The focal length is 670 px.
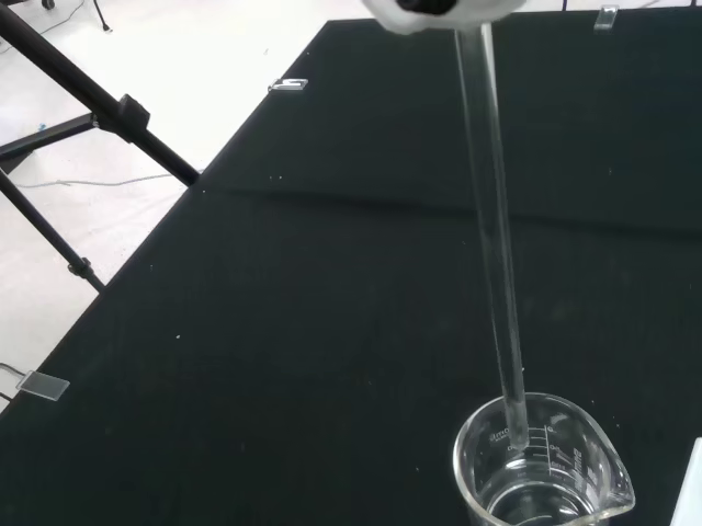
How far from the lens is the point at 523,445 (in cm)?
33.7

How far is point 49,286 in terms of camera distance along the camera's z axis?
178.9cm

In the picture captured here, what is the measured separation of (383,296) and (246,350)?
11.2 cm

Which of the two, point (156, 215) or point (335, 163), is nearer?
point (335, 163)

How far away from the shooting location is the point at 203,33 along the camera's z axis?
2.803m

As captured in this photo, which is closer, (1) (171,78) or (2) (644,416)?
(2) (644,416)

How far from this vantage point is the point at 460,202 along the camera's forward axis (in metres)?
0.570

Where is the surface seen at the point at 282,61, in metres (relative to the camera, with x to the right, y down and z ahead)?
(-0.263, -0.743, 2.466)

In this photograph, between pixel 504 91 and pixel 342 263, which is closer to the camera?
pixel 342 263

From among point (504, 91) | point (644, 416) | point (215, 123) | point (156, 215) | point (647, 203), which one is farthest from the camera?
point (215, 123)

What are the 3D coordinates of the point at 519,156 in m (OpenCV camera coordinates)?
(0.146, -0.096, 0.594)

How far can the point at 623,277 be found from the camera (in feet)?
1.559

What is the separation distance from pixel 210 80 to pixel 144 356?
213.7 cm

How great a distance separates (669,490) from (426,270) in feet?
0.747

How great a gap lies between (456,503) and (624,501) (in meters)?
0.130

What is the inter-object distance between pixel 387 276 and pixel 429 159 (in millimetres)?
149

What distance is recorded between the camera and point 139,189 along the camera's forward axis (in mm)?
1961

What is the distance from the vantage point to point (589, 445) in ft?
1.006

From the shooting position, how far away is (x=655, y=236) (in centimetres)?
49.5

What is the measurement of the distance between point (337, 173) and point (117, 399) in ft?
0.921

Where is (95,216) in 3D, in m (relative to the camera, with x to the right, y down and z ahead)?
(-0.734, -0.136, 1.918)

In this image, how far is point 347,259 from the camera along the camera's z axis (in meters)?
0.553

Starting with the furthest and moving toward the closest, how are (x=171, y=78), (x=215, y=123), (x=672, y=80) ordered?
(x=171, y=78) > (x=215, y=123) > (x=672, y=80)
